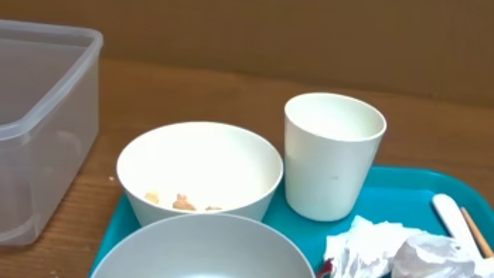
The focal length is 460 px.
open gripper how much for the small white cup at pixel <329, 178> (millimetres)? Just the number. 66
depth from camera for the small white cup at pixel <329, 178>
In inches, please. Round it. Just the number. 13
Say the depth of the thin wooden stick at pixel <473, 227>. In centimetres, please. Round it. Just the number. 38
